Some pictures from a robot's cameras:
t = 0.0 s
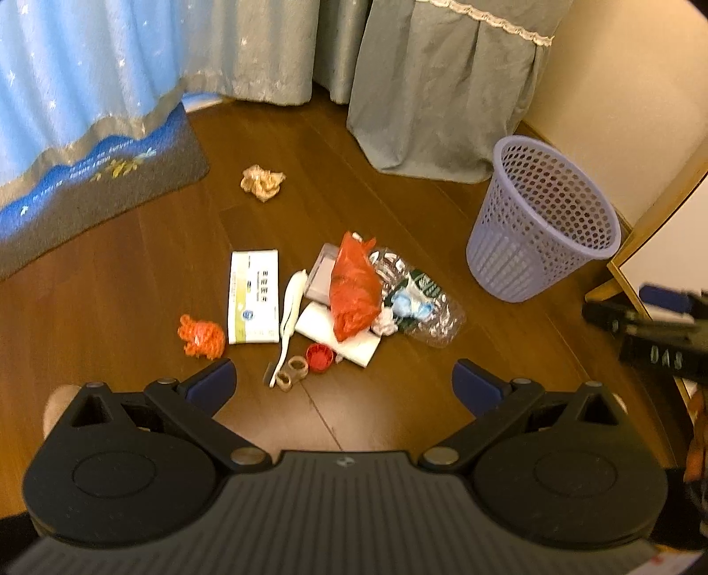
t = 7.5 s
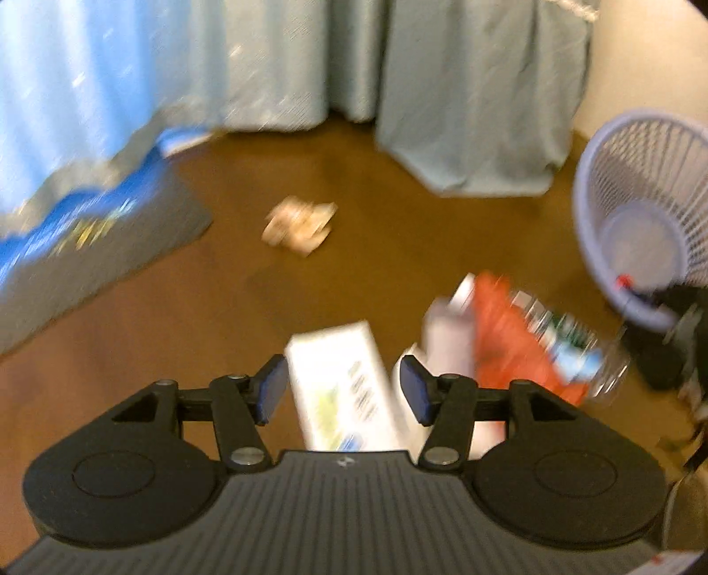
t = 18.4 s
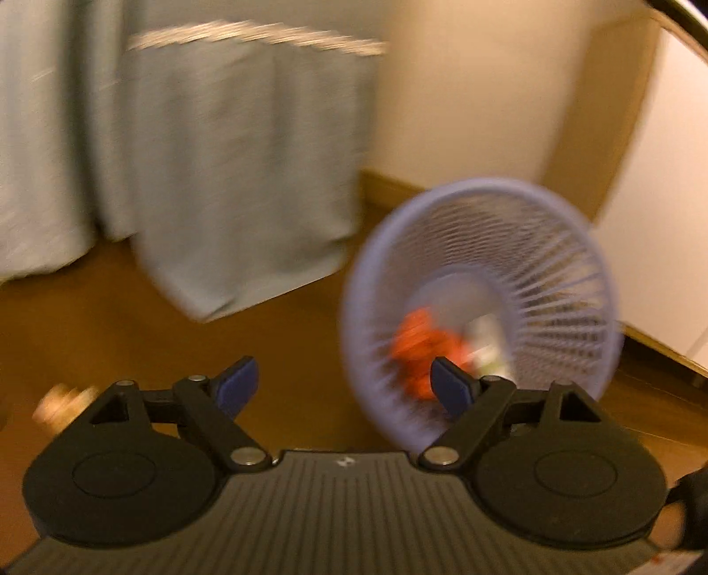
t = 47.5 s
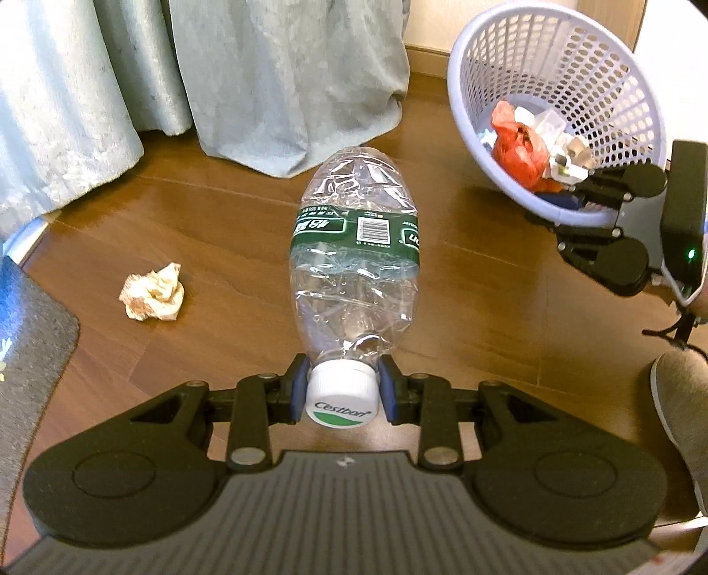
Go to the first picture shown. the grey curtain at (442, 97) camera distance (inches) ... 20.5
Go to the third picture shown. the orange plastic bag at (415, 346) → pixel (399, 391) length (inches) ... 1.7
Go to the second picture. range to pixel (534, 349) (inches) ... 8.5
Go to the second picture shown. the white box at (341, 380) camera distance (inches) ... 10.4
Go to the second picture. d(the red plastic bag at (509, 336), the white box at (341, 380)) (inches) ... 5.5
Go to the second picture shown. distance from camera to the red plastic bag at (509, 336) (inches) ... 8.9
